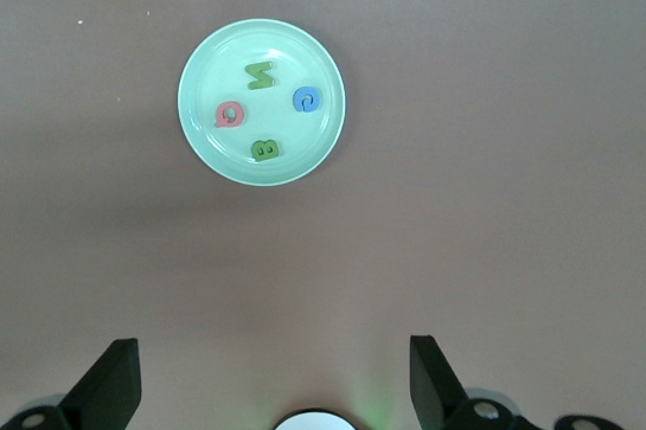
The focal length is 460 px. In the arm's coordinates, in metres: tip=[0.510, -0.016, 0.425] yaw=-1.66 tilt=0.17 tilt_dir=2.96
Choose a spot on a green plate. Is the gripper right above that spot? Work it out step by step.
Green plate: at (261, 88)
Going straight down, the gripper lands at: (297, 129)
Error right in the picture ≈ -0.043 m
Error up in the picture ≈ 0.051 m
Picture right, in the arm's axes = (cos(yaw), sin(yaw)) = (cos(-1.66), sin(-1.66)) = (-0.089, -0.996)
Picture up, in the arm's axes = (-sin(yaw), cos(yaw)) = (0.996, -0.089)
Move = error right × picture right + error up × picture up = -0.043 × (-0.089, -0.996) + 0.051 × (0.996, -0.089) = (0.055, 0.038) m
New position = tip + move = (0.510, -0.016) + (0.055, 0.038) = (0.565, 0.022) m
Distance to move = √(0.055² + 0.038²) = 0.067 m
Lined up (within 0.02 m)? 0.067 ≥ 0.02, so no
